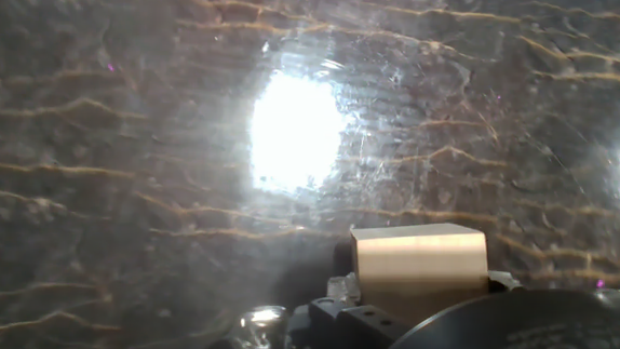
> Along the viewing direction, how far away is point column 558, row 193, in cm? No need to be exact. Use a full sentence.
The range from the camera to point column 558, row 193 is 35 centimetres.
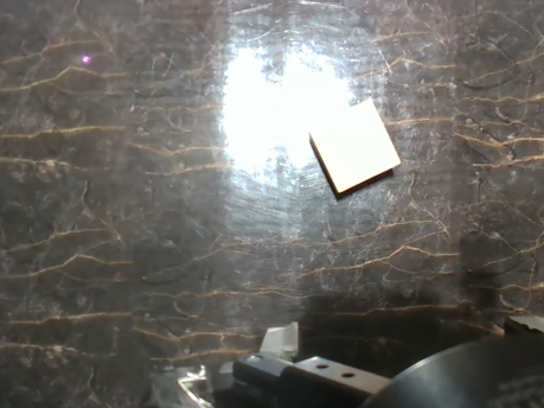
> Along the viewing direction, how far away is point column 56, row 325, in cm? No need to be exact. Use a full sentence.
The range from the camera to point column 56, row 325 is 44 centimetres.
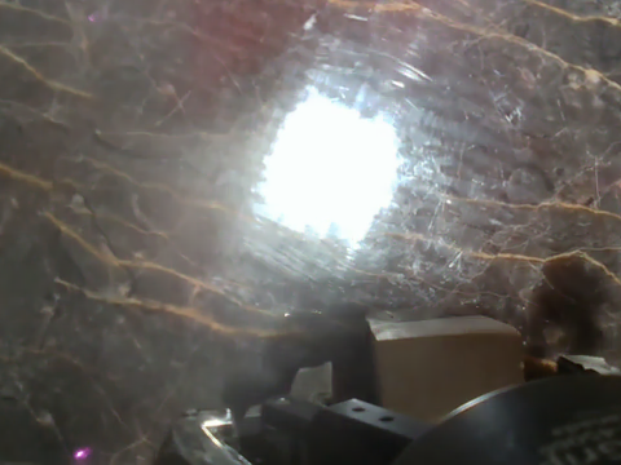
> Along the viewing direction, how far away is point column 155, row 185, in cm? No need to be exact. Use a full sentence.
The range from the camera to point column 155, row 185 is 25 centimetres.
